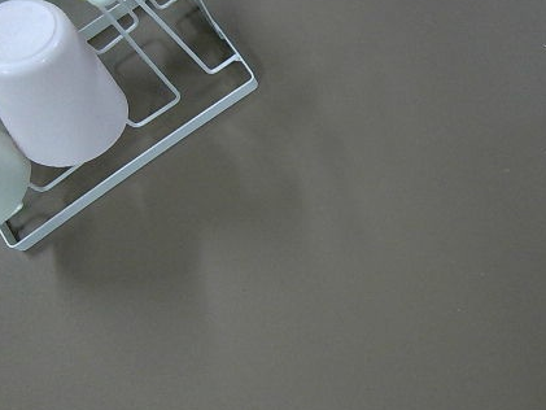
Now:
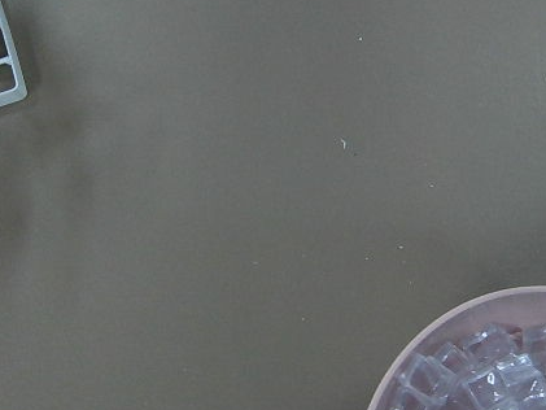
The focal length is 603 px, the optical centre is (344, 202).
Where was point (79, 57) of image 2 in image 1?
[289, 40]
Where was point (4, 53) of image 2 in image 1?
[230, 53]
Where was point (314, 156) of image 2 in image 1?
[525, 66]
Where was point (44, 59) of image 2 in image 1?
[260, 49]
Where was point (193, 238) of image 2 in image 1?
[445, 163]
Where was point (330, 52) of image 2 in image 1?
out of view
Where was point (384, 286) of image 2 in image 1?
out of view
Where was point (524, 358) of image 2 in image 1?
out of view
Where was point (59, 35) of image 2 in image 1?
[264, 26]
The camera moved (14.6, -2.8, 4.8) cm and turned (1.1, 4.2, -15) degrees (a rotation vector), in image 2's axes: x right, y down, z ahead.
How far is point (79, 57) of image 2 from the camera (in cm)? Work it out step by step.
Same point in image 1: (289, 40)
Lens distortion: small
With the camera's turn undone = (289, 40) rotated by (-1.1, -4.2, 15) degrees = (288, 37)
Parallax in x = 288 - 79 = 209 px
Pixels from centre = 288 - 344 = -56 px
Depth = (focal length * move right - pixels from centre * move ahead) / parallax = (603 * 14.6 - (-56) * 4.8) / 209 = (8803.8 - (-268.8)) / 209 = 9072.6 / 209 = 43.4 cm
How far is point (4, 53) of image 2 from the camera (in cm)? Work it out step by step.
Same point in image 1: (230, 53)
Lens distortion: small
With the camera's turn undone = (230, 53) rotated by (-1.1, -4.2, 15) degrees = (226, 33)
Parallax in x = 226 - 4 = 222 px
Pixels from centre = 226 - 344 = -118 px
Depth = (focal length * move right - pixels from centre * move ahead) / parallax = (603 * 14.6 - (-118) * 4.8) / 222 = (8803.8 - (-566.4)) / 222 = 9370.2 / 222 = 42.2 cm
